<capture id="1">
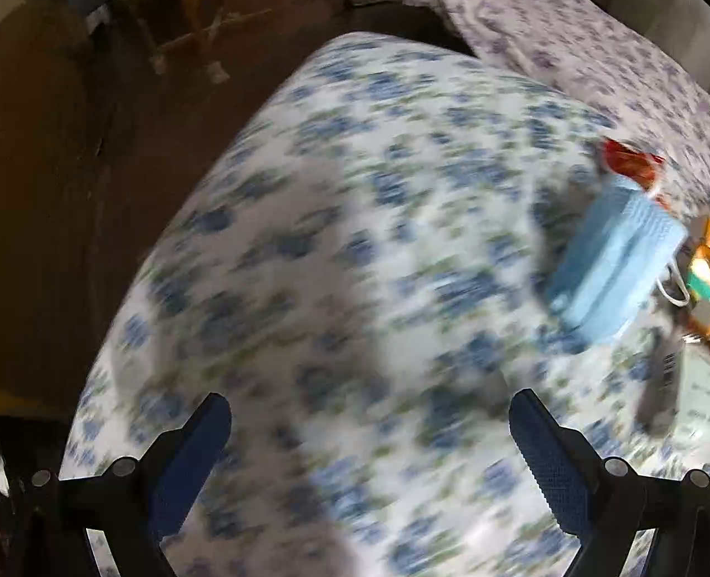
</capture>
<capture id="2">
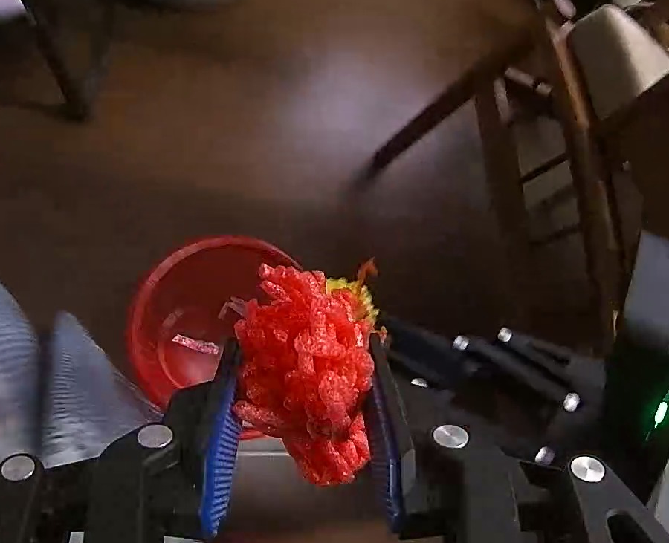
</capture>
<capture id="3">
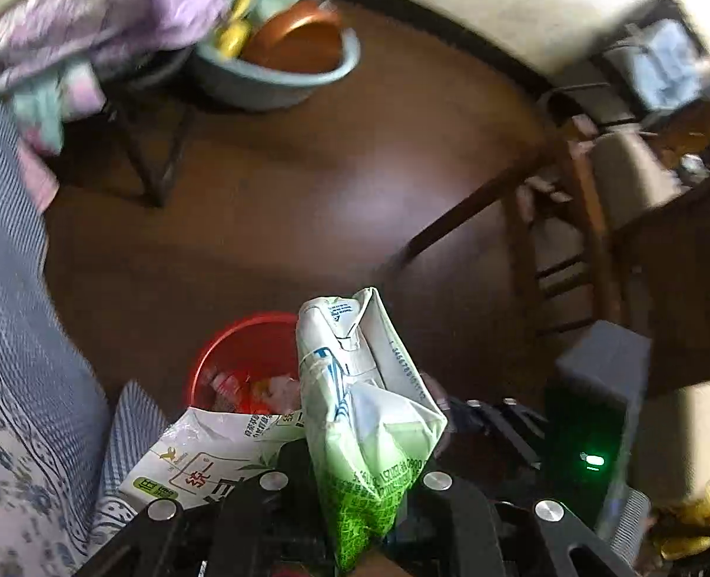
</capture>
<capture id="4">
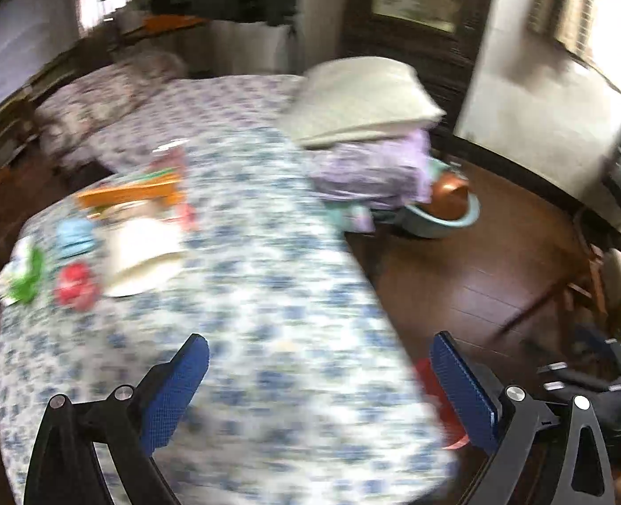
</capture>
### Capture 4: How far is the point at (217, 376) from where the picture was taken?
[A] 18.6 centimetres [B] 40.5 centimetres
[A] 18.6 centimetres

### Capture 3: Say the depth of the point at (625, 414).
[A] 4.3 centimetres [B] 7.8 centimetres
[B] 7.8 centimetres

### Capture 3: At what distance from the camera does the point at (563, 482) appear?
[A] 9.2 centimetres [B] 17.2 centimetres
[A] 9.2 centimetres

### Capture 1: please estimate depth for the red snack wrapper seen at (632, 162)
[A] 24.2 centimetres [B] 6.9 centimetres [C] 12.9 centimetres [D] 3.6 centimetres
[C] 12.9 centimetres

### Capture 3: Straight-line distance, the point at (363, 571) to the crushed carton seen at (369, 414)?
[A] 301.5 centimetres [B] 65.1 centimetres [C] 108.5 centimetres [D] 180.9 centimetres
[B] 65.1 centimetres

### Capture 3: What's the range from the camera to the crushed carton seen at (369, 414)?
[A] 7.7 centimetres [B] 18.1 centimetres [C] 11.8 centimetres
[A] 7.7 centimetres

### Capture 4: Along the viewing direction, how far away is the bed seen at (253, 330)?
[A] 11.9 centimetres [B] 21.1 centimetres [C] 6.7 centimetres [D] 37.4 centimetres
[B] 21.1 centimetres

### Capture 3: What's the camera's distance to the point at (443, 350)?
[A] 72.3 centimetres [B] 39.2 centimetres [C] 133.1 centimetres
[A] 72.3 centimetres

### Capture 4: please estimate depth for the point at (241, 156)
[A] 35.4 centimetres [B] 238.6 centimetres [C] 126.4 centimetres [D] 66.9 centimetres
[A] 35.4 centimetres

